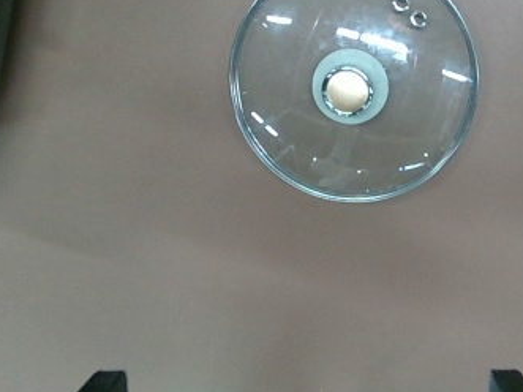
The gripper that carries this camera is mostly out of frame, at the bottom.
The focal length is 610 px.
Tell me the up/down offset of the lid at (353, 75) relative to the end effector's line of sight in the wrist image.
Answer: Roughly 9.7 cm up.
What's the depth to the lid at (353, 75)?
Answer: The depth is 54.3 cm.
